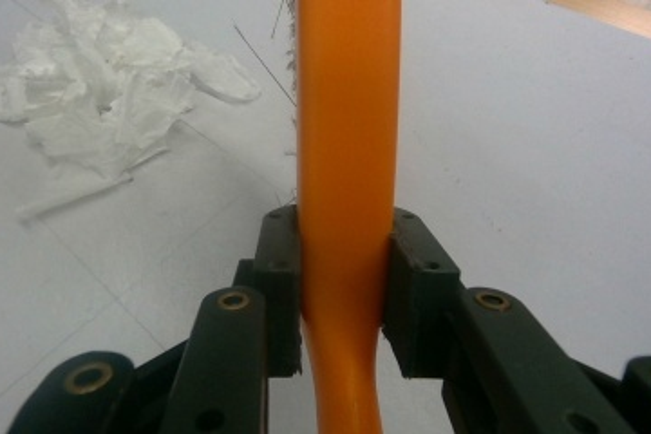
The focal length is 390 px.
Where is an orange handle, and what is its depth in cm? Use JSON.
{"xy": [348, 29], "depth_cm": 8.1}
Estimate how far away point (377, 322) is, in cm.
9.4
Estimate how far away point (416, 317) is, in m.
0.076
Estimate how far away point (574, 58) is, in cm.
28.4
